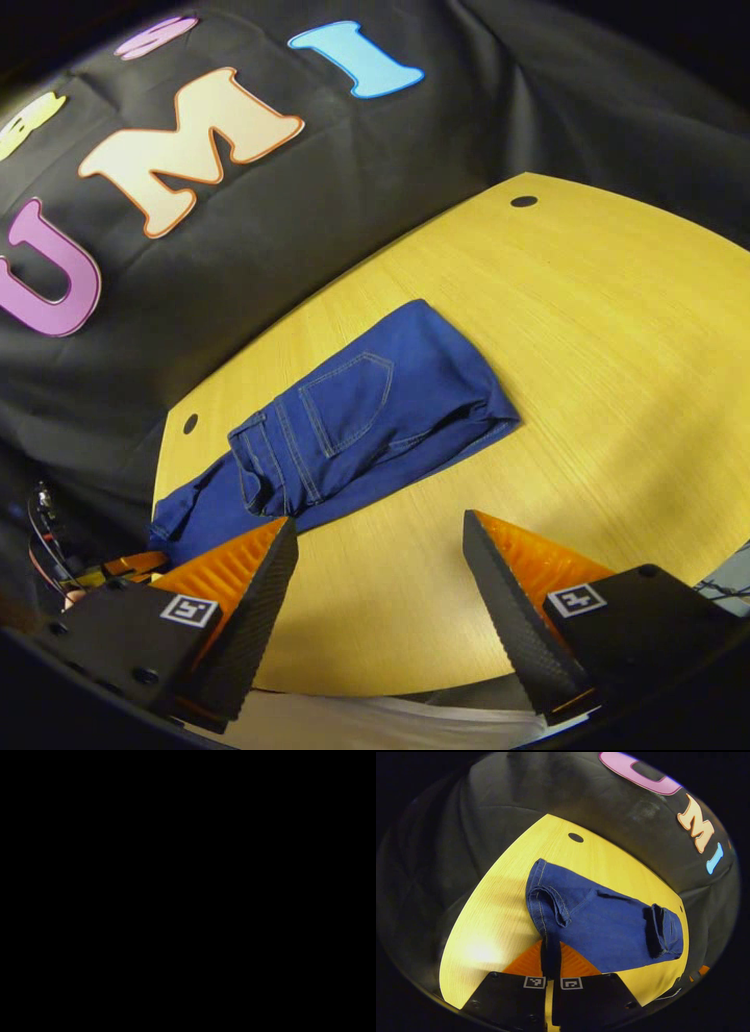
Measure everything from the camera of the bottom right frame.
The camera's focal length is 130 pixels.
**Question:** Who's farther from the camera here, point 523,839 or point 481,898? Reply in plain English.
**Answer:** Of point 523,839 and point 481,898, the more distant from the viewpoint is point 523,839.

**Question:** Can you estimate how far point 472,844 is from point 476,863? A rough figure will do. Reply in plain English.
**Answer:** Straight-line distance, point 476,863 to point 472,844: 6 inches.

**Question:** In this picture, how far from the camera is point 472,844? A rough figure will do. Reply in plain English.
**Answer:** The distance between the lens and point 472,844 is 18 inches.

**Question:** Camera-wise, point 476,863 or point 458,867, which is closer? Reply in plain English.
**Answer:** Comparing point 476,863 and point 458,867, the smaller distance from the camera belongs to point 458,867.

**Question:** Point 590,853 — depth? A rough figure will do. Reply in plain English.
**Answer:** From where the picture was taken, point 590,853 is about 13 inches away.

**Question:** What's the spatial distance between point 523,839 and point 458,867? A rough figure will do. Reply in plain English.
**Answer:** Taking depth into account, point 523,839 and point 458,867 are 19 inches apart.

